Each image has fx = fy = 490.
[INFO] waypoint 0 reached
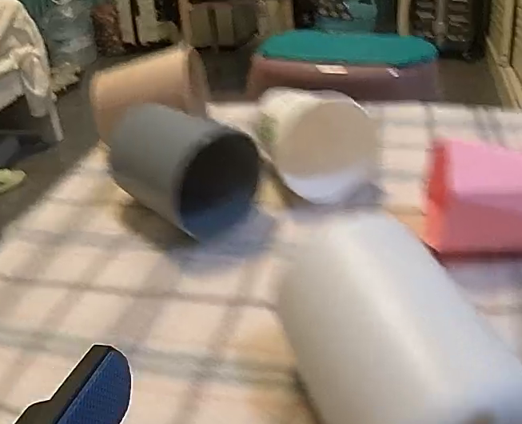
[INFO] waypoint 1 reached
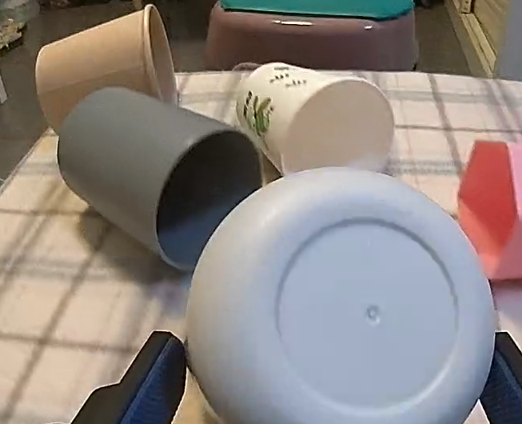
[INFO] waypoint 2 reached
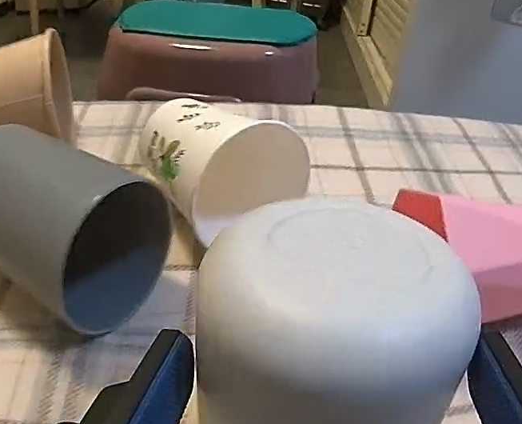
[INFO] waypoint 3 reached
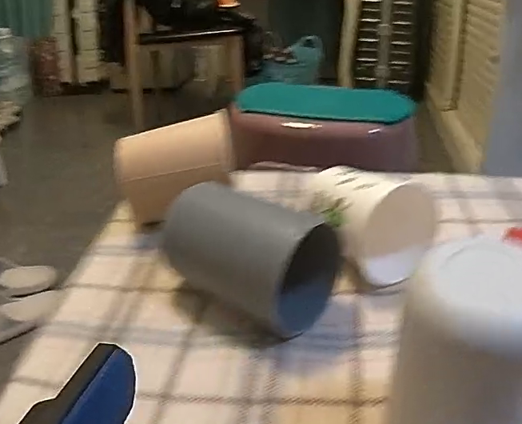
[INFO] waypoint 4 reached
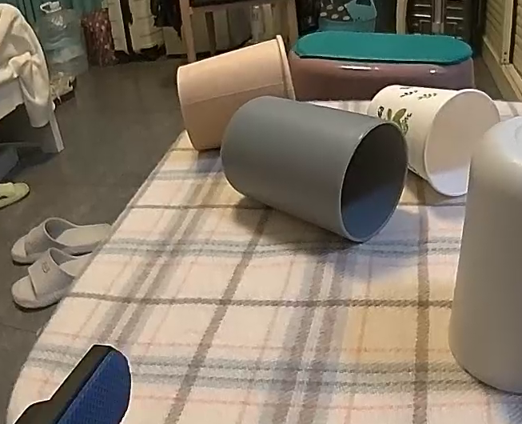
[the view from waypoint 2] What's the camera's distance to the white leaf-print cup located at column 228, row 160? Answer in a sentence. That's 22.8 cm.
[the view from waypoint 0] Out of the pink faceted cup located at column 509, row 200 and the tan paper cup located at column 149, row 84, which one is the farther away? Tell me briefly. Looks like the tan paper cup.
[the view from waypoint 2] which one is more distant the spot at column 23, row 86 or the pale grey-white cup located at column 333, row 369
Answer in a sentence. The spot at column 23, row 86 sits farther back.
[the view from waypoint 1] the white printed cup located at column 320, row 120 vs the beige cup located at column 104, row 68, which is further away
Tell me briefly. Probably the beige cup.
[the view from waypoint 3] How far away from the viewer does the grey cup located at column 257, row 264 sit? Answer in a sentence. It's roughly 26.5 cm from the lens.
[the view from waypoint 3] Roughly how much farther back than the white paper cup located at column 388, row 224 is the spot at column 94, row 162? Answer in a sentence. That's about 151.5 cm.
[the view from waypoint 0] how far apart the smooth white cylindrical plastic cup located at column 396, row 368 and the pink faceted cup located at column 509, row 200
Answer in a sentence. That's roughly 14.2 cm.
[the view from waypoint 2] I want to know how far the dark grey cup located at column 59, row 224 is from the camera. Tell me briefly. Around 17.7 cm.
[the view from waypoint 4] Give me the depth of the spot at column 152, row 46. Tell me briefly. Depth: 267.7 cm.
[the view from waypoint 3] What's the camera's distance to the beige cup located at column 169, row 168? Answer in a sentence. The depth is 37.2 cm.
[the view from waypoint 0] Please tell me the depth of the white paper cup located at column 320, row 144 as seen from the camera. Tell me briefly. Estimated at 32.3 cm.
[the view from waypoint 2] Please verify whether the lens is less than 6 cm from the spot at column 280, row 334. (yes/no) no
